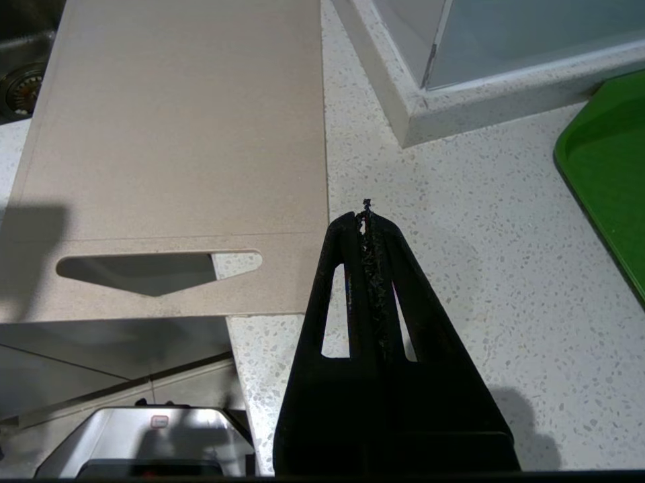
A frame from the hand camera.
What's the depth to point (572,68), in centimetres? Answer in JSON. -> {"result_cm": 33.5}
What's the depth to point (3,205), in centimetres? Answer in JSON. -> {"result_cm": 34.3}
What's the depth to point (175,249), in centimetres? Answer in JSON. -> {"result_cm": 31.8}
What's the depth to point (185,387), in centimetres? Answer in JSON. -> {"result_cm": 105.3}
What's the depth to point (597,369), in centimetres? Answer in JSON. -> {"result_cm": 27.5}
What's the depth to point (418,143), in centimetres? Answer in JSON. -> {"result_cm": 35.9}
